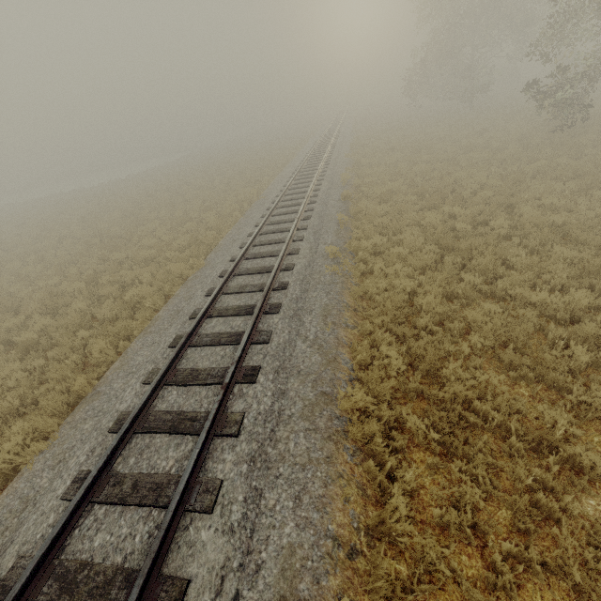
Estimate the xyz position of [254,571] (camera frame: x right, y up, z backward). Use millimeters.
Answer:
(-543, -3164, -3510)

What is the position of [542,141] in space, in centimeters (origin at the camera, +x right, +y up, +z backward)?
(1265, 833, -1573)

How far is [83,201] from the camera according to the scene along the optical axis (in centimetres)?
3094

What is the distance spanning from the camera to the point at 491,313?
261 inches

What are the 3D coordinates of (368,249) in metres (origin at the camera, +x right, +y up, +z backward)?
(2.26, 1.70, -9.96)

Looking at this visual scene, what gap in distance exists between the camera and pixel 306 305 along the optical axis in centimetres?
776

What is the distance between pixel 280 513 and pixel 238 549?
2.05ft

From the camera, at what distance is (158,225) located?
59.2 ft

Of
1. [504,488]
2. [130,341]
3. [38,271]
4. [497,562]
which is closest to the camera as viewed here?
[497,562]

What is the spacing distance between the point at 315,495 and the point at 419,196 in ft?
45.4

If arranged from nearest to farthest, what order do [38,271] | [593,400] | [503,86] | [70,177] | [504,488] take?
[504,488] → [593,400] → [38,271] → [503,86] → [70,177]

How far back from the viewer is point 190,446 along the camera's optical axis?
15.9 feet

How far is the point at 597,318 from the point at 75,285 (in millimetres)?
15805

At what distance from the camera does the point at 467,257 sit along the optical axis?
8500 mm

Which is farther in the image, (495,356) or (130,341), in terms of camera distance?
(130,341)

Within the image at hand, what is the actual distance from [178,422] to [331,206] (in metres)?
11.6

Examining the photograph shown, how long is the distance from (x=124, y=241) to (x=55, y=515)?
1508 centimetres

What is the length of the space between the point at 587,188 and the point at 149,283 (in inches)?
653

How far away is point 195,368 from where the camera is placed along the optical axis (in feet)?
20.6

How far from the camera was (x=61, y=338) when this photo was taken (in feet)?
28.1

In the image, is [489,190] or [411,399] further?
[489,190]

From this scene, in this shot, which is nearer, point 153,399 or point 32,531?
point 32,531
